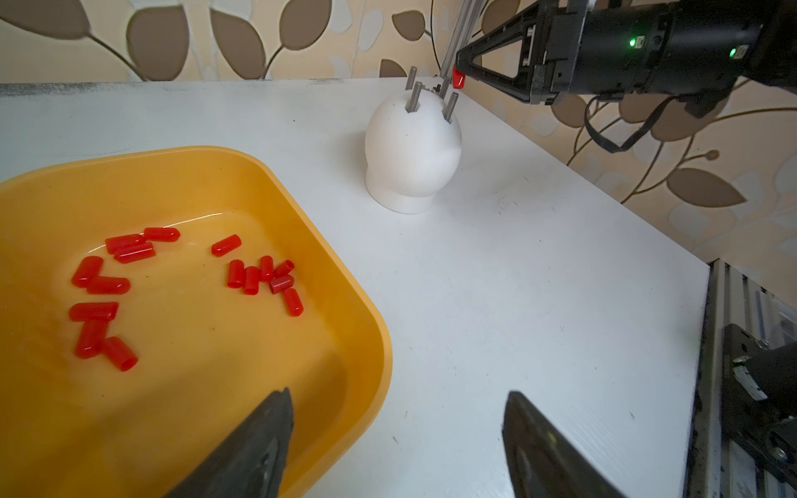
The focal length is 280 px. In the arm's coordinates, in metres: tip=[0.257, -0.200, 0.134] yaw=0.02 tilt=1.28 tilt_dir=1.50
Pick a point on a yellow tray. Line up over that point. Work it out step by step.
Yellow tray: at (106, 433)
Where the gripper would land: (346, 473)
Error right in the image: about -0.140 m
Error up in the image: about 0.012 m
Image right, in the arm's axes = (cos(yaw), sin(yaw)) = (cos(0.02), sin(0.02)) = (1.000, 0.020)
Image up, in the arm's axes = (-sin(yaw), cos(yaw)) = (-0.020, 1.000)
Move = error right * image right + error up * image up = -0.140 * (1.000, 0.020) + 0.012 * (-0.020, 1.000) = (-0.140, 0.009) m
Goal = tip + move = (0.257, -0.200) + (-0.140, 0.009) = (0.117, -0.191) m
Length of the move = sqrt((-0.140)^2 + 0.009^2) = 0.140 m
Lined up before moving (within 0.02 m)? 0.140 >= 0.02, so no
